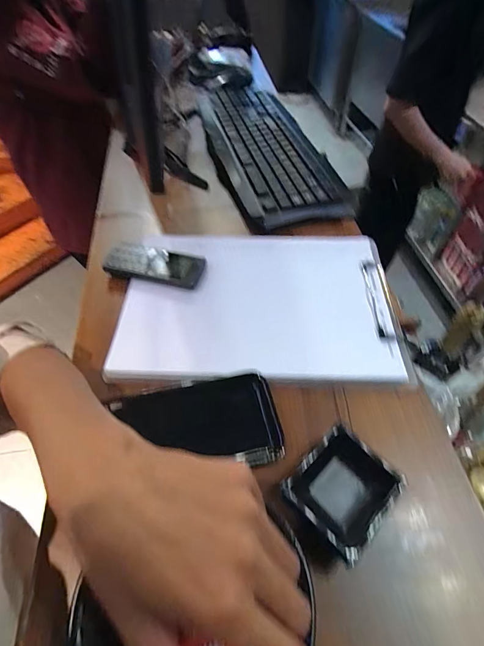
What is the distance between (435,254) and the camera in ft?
6.001

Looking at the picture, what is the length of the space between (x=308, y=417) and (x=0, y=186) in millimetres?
2554

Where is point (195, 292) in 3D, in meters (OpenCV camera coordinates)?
(-0.056, -0.037, 0.434)

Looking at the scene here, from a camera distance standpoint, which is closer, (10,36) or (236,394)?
(236,394)

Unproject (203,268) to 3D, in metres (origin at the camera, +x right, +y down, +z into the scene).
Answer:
(-0.047, -0.066, 0.441)

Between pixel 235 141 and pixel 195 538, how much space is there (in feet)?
2.022

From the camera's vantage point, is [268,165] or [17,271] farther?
[17,271]

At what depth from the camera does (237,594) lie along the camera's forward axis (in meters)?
0.155

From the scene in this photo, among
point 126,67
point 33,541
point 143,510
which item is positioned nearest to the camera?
point 143,510

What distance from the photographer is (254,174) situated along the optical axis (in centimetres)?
55.0

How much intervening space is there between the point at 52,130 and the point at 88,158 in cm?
9.3

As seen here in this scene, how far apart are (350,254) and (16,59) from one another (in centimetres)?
75.0

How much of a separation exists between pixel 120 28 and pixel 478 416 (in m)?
0.940

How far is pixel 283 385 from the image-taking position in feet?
1.169

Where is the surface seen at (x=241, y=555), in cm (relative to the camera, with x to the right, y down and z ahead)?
(0.0, 10.5, 16.5)

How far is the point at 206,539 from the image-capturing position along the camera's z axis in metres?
0.166

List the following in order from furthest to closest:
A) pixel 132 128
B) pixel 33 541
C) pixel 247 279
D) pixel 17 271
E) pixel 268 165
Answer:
pixel 17 271
pixel 132 128
pixel 268 165
pixel 247 279
pixel 33 541

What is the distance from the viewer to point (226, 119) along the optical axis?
657 mm

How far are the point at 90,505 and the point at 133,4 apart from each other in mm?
792

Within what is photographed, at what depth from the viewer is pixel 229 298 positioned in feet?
1.431

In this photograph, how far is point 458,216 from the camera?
1.760m

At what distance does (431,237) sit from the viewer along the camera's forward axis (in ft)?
6.395

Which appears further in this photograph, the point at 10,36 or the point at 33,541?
the point at 10,36
